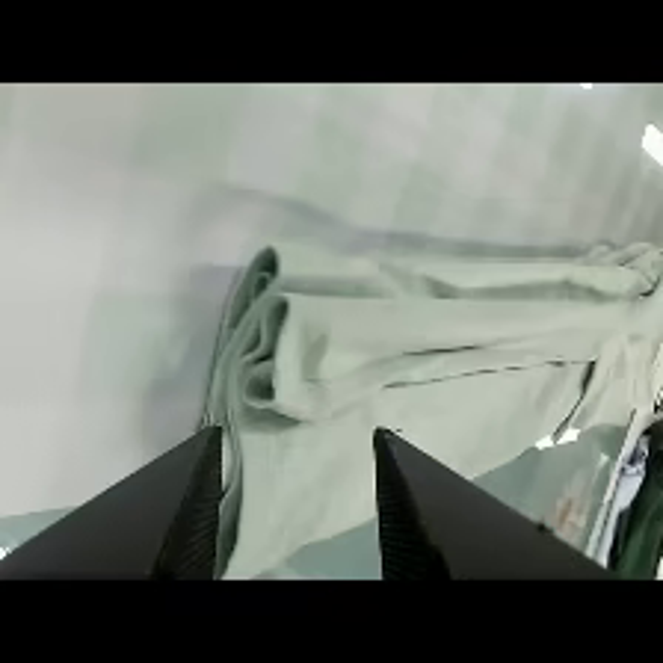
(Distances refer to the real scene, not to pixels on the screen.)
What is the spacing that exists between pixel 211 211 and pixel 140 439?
88mm

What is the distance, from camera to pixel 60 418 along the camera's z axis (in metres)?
0.233

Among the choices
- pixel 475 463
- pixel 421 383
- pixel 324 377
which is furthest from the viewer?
pixel 475 463

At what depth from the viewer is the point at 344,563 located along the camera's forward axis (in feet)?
1.397

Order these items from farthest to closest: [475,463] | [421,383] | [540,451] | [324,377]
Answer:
[540,451]
[475,463]
[421,383]
[324,377]

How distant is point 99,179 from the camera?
0.692 ft

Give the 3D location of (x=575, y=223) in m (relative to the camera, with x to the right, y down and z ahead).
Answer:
(0.197, -0.088, 0.524)

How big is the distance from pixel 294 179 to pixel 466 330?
7.51 inches

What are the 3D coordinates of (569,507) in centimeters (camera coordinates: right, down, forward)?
(29.8, 18.9, 81.3)

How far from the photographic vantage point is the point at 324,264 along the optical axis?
311 millimetres

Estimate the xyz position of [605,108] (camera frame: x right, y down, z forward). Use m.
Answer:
(0.205, -0.163, 0.492)

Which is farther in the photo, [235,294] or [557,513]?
[557,513]

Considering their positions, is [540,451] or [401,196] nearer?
[401,196]

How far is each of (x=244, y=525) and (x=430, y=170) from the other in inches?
7.51

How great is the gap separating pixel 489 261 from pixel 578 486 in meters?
0.476

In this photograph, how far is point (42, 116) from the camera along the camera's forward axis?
7.50 inches

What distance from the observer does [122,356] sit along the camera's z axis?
0.797 feet

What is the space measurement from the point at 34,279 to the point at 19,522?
8.4 cm

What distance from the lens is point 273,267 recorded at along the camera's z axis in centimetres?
28.6

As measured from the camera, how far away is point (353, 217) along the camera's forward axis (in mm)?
314

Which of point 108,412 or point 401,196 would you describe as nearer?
point 108,412

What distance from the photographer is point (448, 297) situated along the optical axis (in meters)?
0.410

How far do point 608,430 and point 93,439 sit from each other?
722 mm
